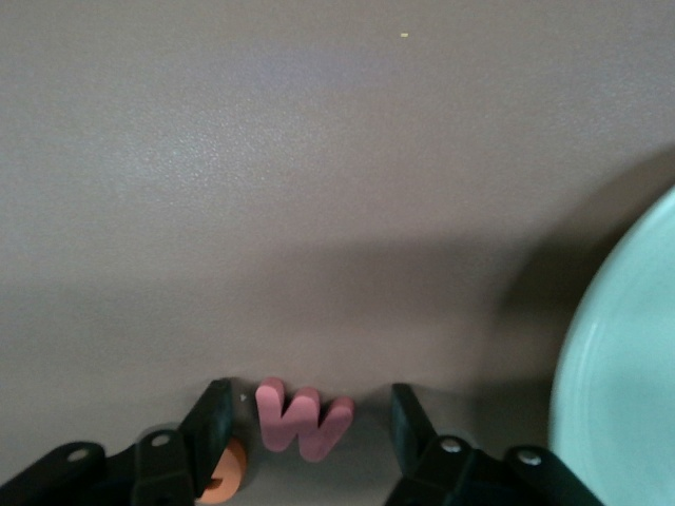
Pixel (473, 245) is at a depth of 5.6 inches.
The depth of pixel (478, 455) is 4.4 inches.
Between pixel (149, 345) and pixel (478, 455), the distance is 4.8 inches.
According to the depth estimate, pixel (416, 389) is 5.9 inches from the camera.
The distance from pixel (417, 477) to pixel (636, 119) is 5.2 inches.
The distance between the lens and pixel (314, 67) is 5.5 inches.
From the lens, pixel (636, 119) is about 5.3 inches away.
